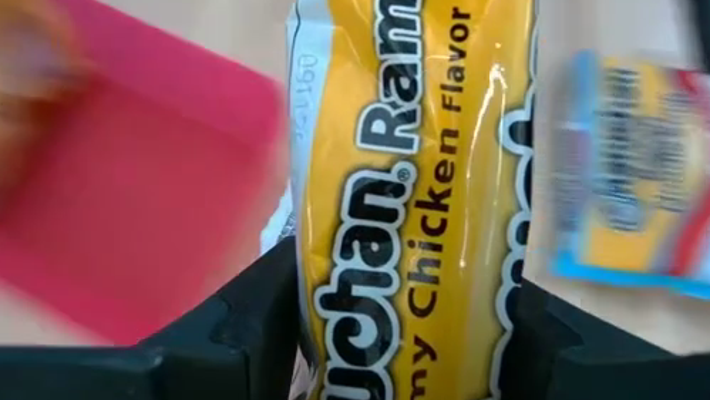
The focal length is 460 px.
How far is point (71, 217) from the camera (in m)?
0.247
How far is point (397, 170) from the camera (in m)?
0.063
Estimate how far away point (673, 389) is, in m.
0.040
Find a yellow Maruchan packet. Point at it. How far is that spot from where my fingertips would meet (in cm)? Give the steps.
Where the fingertips would meet: at (365, 253), depth: about 11.0 cm
Yellow Maruchan packet: at (411, 30), depth: about 6.5 cm
Ahead = object depth - fingertip depth = 6.5 - 11.0 = -4.5 cm
Right of the fingertips: about 0.2 cm
Down from the fingertips: about -3.9 cm
Total distance = sqrt(ahead^2 + right^2 + down^2) = sqrt((-4.5)^2 + 0.2^2 + (-3.9)^2) = 6.0 cm
